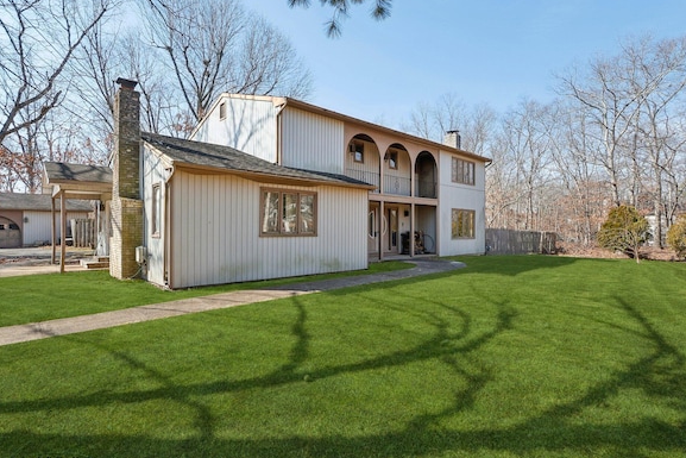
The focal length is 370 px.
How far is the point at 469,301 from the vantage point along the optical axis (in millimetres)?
6270

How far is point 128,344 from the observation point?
14.0 feet

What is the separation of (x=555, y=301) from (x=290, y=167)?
7.98m

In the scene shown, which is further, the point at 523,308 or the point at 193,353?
the point at 523,308

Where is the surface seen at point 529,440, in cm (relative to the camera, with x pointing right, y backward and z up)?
(120, -233, -136)

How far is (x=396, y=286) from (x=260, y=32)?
898 inches

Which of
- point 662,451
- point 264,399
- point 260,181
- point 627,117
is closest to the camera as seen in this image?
point 662,451

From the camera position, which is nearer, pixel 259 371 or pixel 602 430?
pixel 602 430

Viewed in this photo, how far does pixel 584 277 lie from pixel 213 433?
9.63m

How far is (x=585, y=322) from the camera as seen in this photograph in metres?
4.95

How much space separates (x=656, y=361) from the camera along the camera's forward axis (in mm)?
3599

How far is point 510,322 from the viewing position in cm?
497

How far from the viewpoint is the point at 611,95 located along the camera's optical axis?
24.0 m

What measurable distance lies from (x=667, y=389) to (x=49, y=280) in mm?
11793

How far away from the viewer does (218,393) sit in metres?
3.05

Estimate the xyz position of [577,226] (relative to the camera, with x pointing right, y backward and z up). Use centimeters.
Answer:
(1911, -2957, 18)

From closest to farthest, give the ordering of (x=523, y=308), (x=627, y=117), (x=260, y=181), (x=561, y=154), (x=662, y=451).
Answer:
1. (x=662, y=451)
2. (x=523, y=308)
3. (x=260, y=181)
4. (x=627, y=117)
5. (x=561, y=154)

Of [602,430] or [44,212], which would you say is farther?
[44,212]

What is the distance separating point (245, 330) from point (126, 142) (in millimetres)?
7778

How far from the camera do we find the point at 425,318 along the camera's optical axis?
5.27m

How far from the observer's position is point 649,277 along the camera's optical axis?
9.23m

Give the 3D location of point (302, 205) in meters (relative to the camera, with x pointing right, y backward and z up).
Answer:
(-1.09, -10.13, 0.64)

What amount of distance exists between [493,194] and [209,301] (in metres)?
31.8
